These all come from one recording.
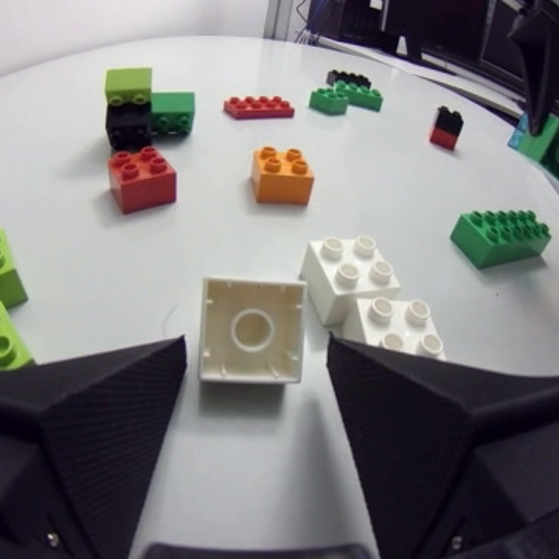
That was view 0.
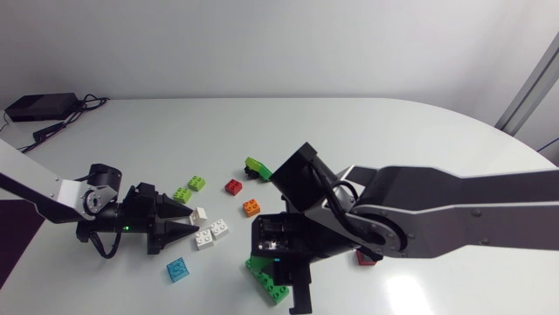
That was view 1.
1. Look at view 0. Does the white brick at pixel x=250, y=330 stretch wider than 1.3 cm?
Yes.
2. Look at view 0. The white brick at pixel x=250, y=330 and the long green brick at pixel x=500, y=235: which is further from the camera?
The long green brick.
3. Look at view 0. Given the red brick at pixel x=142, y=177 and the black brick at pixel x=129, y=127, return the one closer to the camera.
The red brick.
